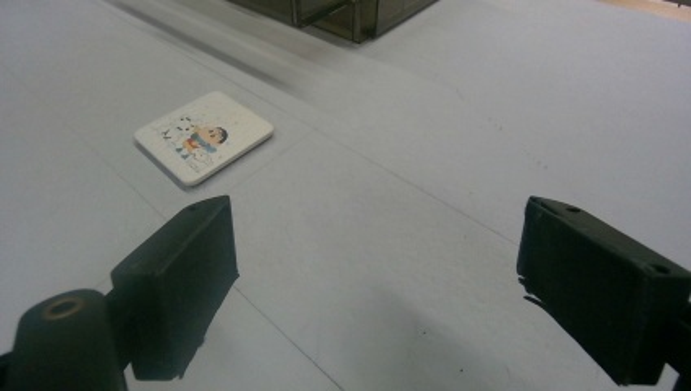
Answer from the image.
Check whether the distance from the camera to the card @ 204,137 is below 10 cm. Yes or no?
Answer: No
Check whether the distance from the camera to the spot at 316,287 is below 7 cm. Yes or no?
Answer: No
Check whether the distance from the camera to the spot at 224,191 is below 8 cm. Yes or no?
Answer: No
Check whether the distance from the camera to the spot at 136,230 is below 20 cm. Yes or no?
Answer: Yes
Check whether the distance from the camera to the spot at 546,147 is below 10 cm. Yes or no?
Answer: No
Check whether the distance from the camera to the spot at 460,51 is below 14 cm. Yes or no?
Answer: No
